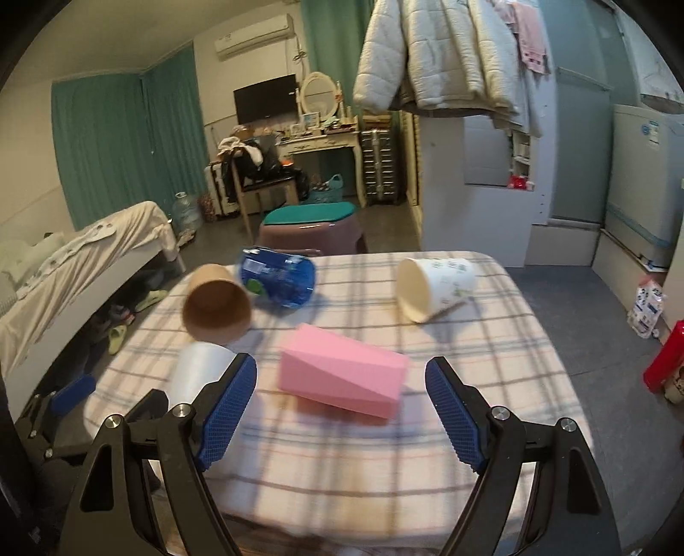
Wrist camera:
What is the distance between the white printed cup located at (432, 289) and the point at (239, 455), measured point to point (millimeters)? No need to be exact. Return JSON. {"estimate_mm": 239}
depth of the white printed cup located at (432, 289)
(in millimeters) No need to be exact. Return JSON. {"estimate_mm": 253}
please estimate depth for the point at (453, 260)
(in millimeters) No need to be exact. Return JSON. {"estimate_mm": 287}
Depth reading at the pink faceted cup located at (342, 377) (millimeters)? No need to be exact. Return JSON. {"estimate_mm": 185}
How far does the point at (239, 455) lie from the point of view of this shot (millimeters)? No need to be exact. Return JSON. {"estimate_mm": 178}
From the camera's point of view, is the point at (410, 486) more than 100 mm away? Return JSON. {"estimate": true}
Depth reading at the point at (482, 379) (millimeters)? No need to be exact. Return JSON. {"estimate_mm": 212}
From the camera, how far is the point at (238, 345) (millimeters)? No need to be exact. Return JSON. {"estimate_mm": 298}
